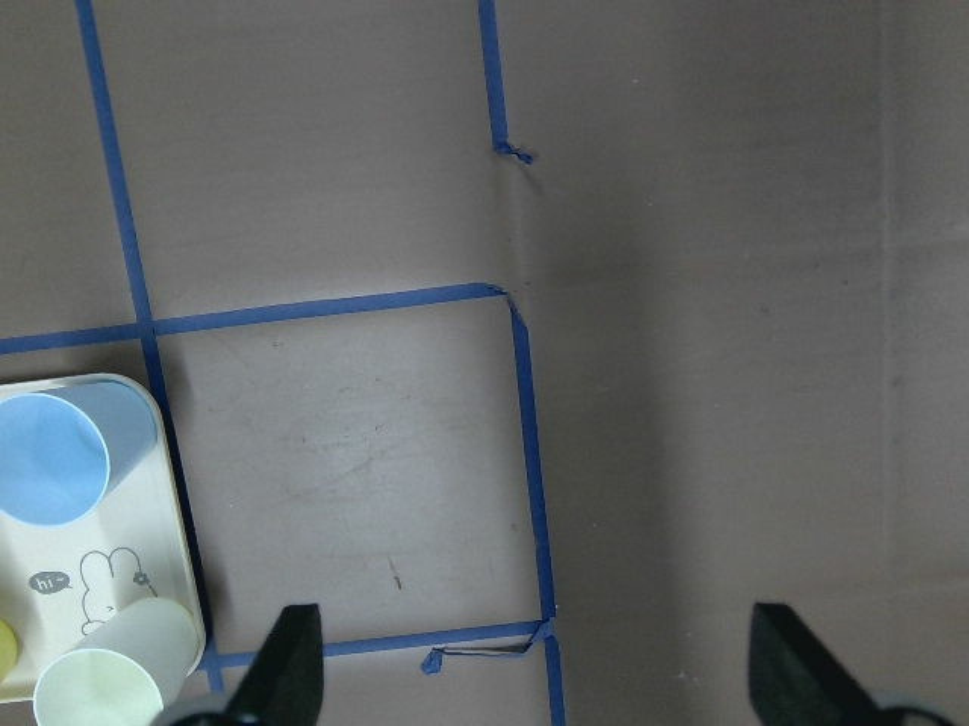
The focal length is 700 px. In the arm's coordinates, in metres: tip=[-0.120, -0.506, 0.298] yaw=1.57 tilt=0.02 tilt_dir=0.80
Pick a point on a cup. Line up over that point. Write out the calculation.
Cup: at (71, 439)
Where the gripper would land: (502, 393)
Error right in the picture ≈ -0.280 m
Error up in the picture ≈ -0.021 m
Picture right, in the arm's axes = (cos(yaw), sin(yaw)) = (cos(1.57), sin(1.57)) = (0.001, 1.000)
Picture up, in the arm's axes = (-sin(yaw), cos(yaw)) = (-1.000, 0.001)
Move = error right · picture right + error up · picture up = -0.280 · (0.001, 1.000) + (-0.021) · (-1.000, 0.001) = (0.021, -0.280) m
Target = tip + move = (-0.120, -0.506) + (0.021, -0.280) = (-0.099, -0.786) m
Distance to move = √(0.021² + (-0.280)²) = 0.281 m
Already lined up (within 0.02 m)? 0.281 ≥ 0.02, so no
